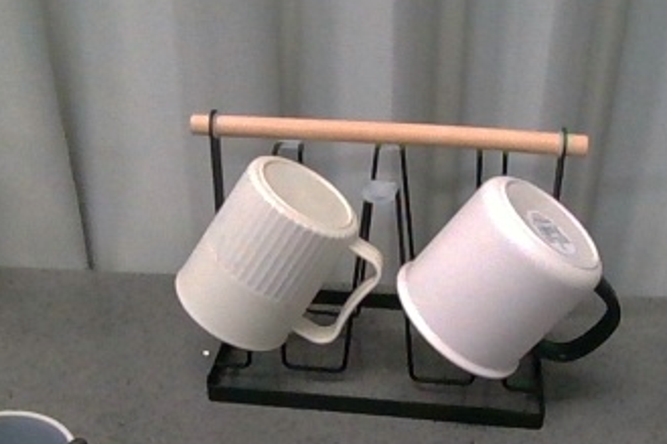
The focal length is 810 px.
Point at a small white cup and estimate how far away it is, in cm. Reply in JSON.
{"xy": [513, 260], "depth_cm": 43.8}
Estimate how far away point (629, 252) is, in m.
0.687
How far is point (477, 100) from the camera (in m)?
0.644
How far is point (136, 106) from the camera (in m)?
0.635
